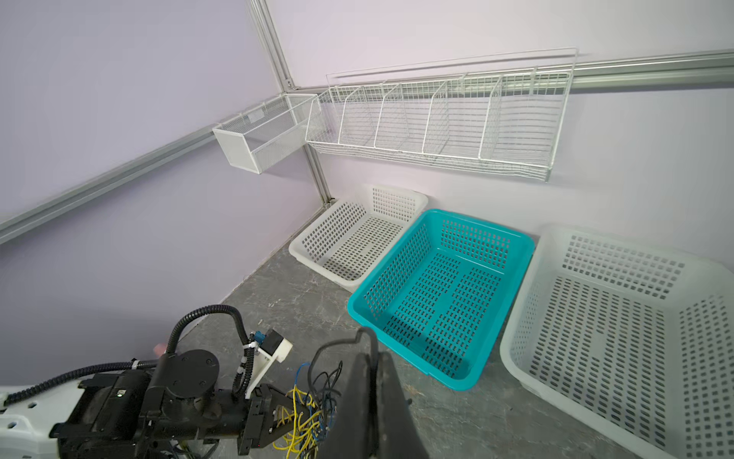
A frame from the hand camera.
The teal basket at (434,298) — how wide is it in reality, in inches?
Close to 10.2in.
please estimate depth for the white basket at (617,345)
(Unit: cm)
The camera is 45.9cm from the white basket at (617,345).
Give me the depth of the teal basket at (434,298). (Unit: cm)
Maybe 60.5cm.
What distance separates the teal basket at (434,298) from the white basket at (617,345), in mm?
approx 328mm
